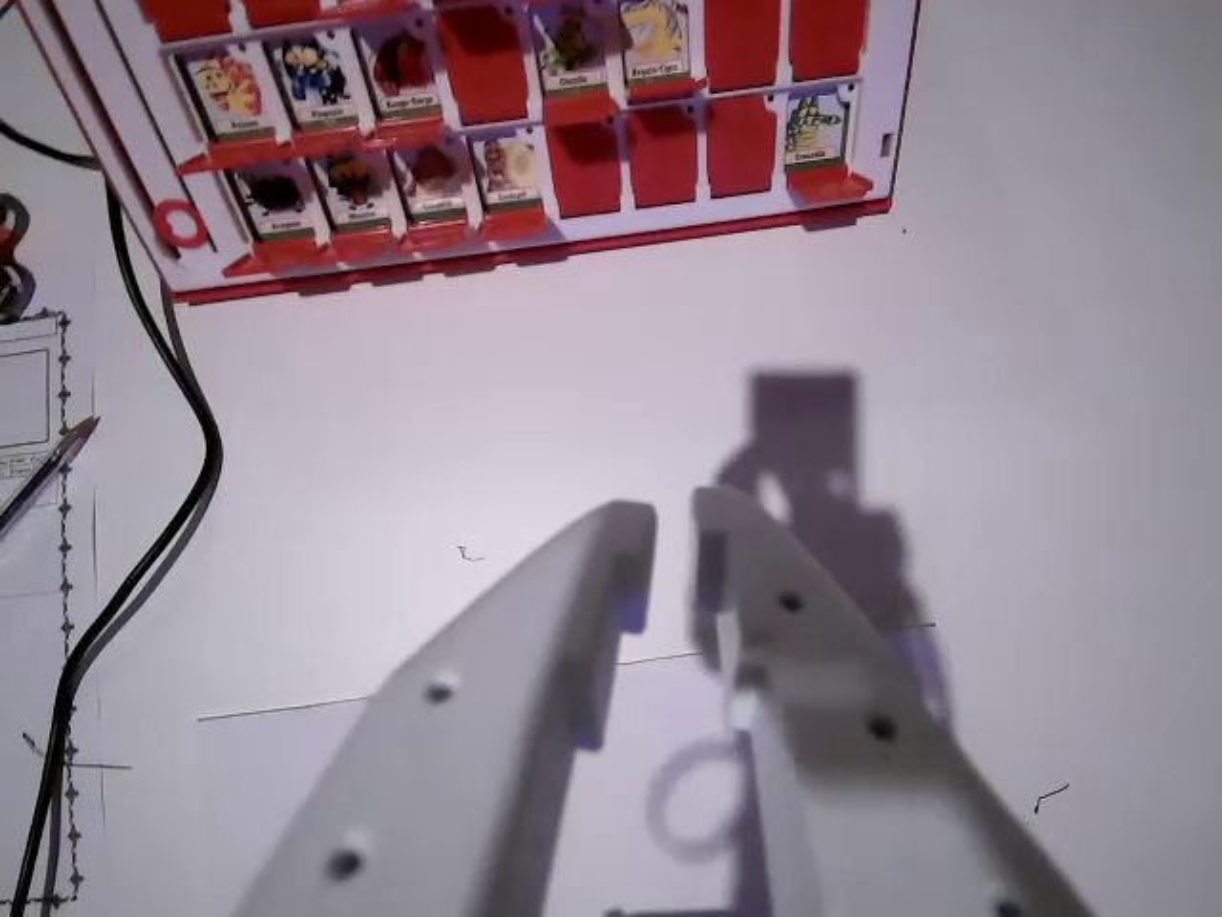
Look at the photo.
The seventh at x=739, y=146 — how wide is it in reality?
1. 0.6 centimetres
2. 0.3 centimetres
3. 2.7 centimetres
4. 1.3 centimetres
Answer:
3. 2.7 centimetres
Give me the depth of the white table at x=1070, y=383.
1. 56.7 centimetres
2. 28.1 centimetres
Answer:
2. 28.1 centimetres
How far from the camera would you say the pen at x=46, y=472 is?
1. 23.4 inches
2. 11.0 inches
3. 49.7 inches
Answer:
2. 11.0 inches
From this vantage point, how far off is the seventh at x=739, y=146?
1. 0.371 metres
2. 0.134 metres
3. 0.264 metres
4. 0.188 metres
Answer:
3. 0.264 metres
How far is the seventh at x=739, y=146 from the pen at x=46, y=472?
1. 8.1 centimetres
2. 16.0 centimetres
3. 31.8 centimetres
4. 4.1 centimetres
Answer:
3. 31.8 centimetres
